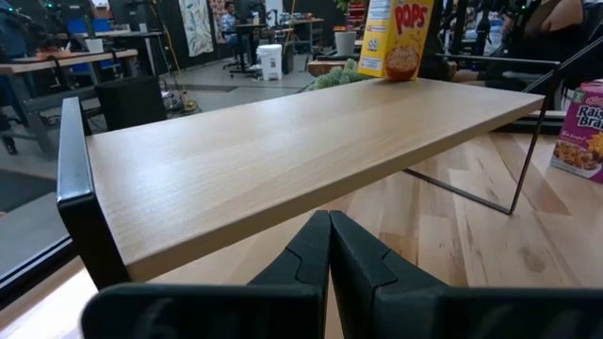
What is the two-direction offset between the gripper axis and the yellow cereal box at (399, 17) (cm)? Use signs: + is left and up.
Answer:
-9.6, 10.3
Tell me how much farther the gripper must advance to line up with the yellow cereal box. Measure in cm.
Answer:
28.4
